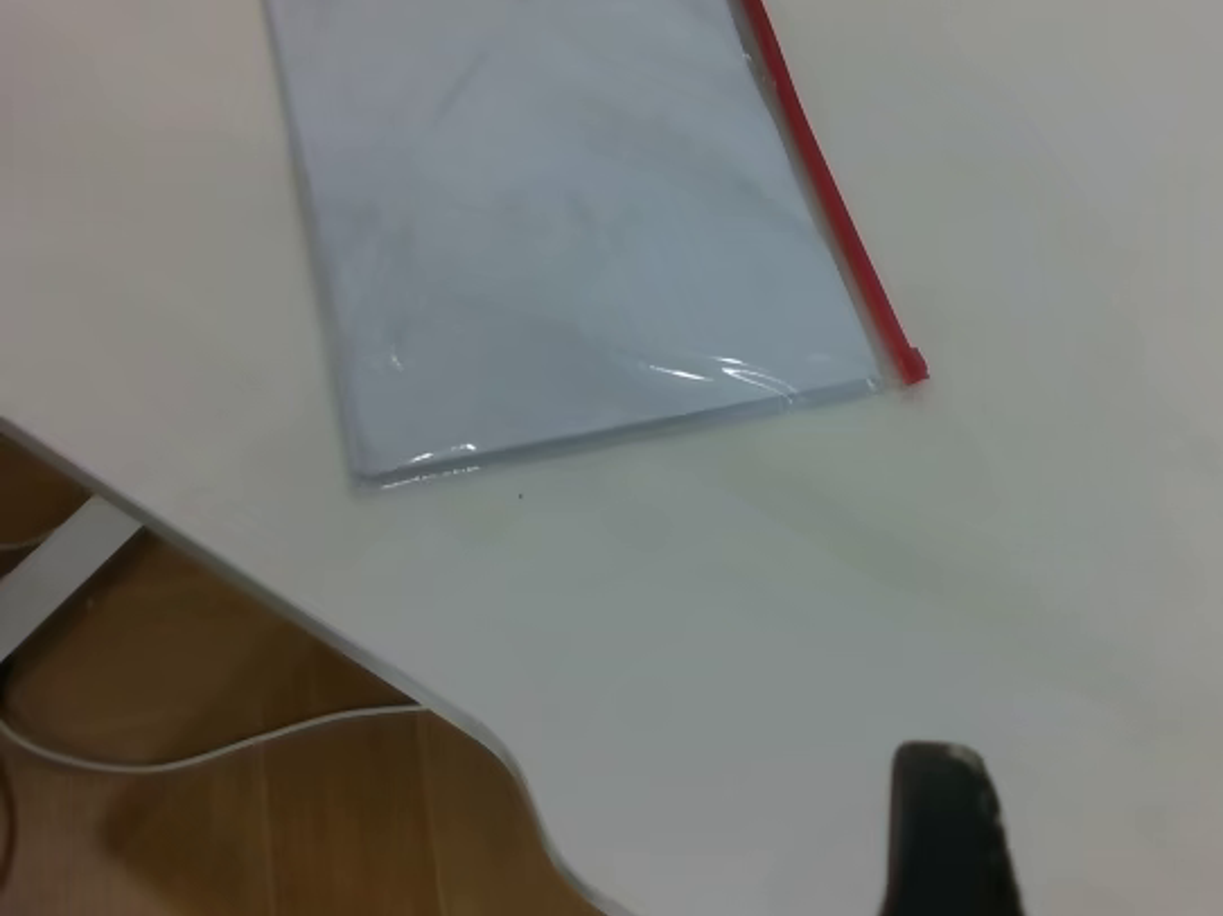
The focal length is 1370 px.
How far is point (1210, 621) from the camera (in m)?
0.53
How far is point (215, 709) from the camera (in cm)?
124.9
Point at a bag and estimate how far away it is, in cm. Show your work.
Pixel: (562, 179)
Endpoints: (305, 221), (809, 126)
Span in pixels = sqrt((809 - 305)**2 + (221 - 126)**2) = 513 px
Actual span ~ 23.2 cm
Distance = focal length * actual span / span in pixels = 1370 * 23.2 / 513 = 62.0 cm
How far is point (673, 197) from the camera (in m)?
0.62
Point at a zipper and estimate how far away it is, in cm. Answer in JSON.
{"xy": [820, 177], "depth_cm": 63.1}
